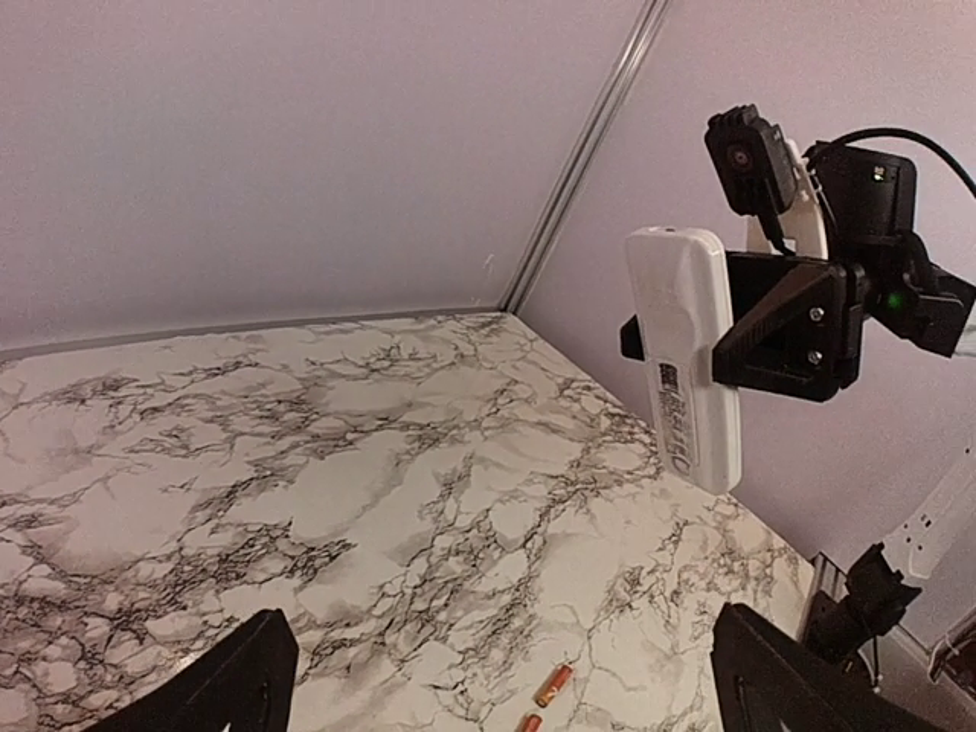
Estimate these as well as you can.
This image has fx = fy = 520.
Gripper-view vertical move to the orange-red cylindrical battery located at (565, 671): Down.
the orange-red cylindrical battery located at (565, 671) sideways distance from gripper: Right: 2.0 in.
